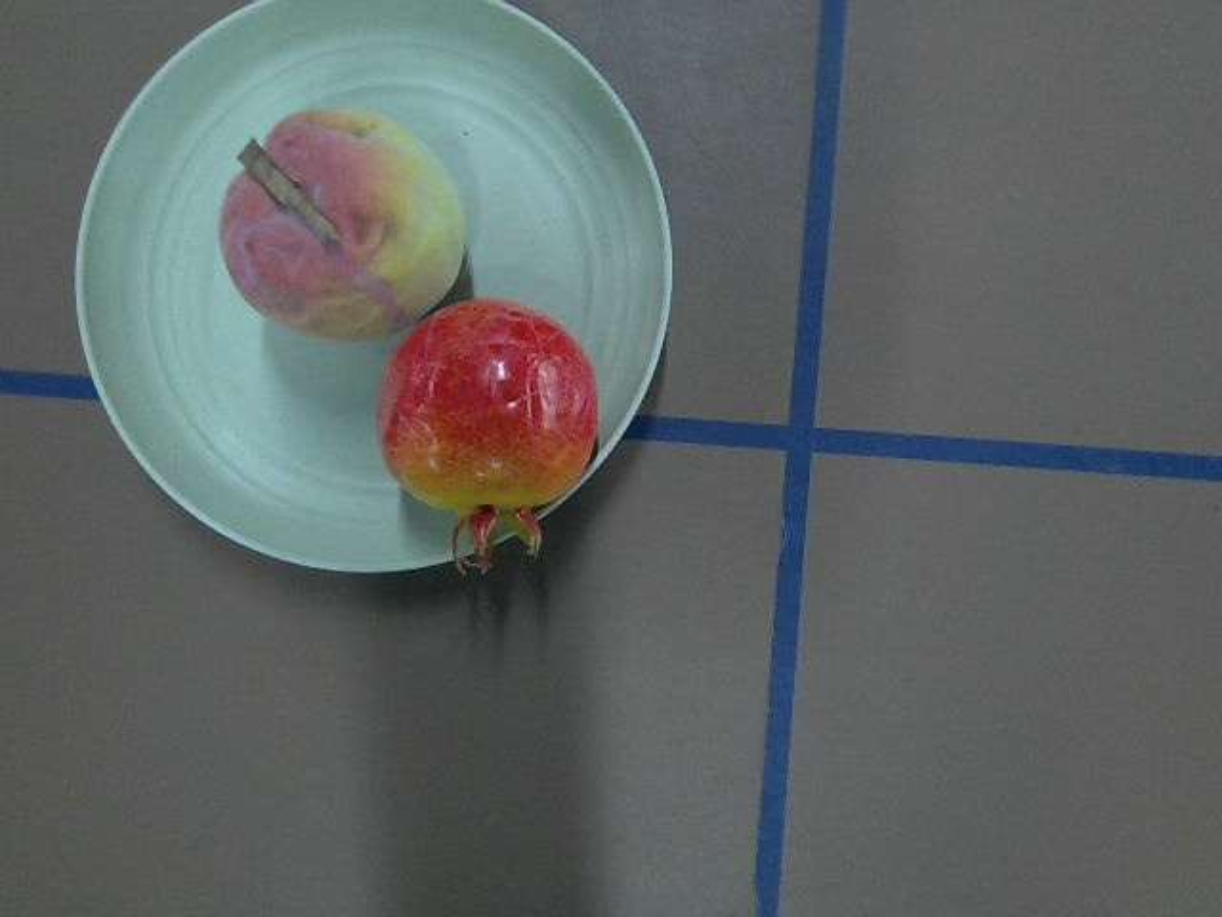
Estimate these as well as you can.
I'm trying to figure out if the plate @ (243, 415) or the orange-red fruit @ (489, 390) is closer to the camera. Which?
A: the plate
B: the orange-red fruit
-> B
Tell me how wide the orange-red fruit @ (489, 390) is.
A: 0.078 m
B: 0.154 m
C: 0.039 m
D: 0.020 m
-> A
